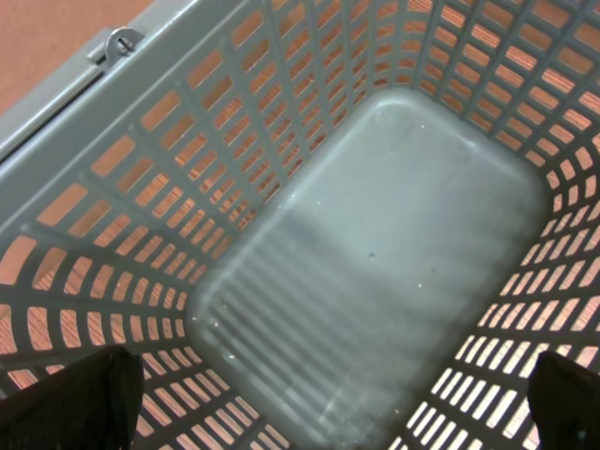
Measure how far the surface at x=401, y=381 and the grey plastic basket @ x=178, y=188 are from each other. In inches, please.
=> Around 10.5 in.
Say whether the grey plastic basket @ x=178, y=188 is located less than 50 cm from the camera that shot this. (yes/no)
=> Yes.
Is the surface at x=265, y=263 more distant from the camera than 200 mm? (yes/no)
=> Yes.
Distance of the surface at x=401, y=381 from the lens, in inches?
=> Around 14.8 in.
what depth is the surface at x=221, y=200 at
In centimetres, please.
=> Around 34.1 cm.
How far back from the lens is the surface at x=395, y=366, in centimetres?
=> Around 38.0 cm.
